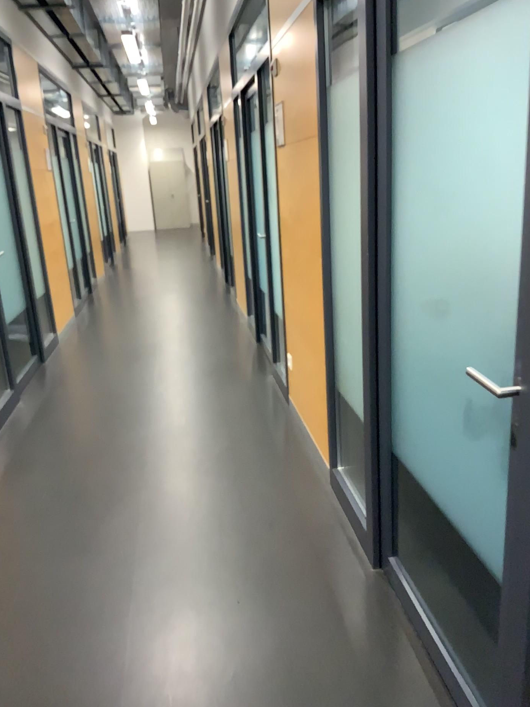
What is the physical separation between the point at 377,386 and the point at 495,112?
1.13 metres

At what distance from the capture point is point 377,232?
1.92 meters

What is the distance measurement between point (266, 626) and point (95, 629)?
0.57 metres

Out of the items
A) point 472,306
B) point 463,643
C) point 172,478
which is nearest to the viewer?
point 472,306

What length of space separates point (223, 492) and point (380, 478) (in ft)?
2.88

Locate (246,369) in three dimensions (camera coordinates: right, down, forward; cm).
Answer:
(-14, 12, 457)

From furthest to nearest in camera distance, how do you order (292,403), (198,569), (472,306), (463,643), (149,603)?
(292,403)
(198,569)
(149,603)
(463,643)
(472,306)

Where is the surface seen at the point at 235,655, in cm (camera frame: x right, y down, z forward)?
(-9, 93, 191)

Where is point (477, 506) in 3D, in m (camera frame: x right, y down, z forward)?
(0.51, 0.37, 1.47)

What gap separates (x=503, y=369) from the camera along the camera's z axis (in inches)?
49.5

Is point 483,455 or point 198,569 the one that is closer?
point 483,455

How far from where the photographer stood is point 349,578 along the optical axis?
223cm

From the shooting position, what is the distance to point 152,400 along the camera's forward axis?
4.03m

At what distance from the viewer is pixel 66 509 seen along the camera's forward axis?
2794mm

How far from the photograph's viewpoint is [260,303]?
447 centimetres

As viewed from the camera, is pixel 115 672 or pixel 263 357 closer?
pixel 115 672

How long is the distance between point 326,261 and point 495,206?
156 centimetres

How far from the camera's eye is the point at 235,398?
4022 millimetres

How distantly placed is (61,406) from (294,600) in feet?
8.02

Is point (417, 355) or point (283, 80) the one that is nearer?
point (417, 355)

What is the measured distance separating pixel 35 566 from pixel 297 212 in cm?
184

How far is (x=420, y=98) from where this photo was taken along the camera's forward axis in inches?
61.7

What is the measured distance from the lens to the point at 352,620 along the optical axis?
202 centimetres
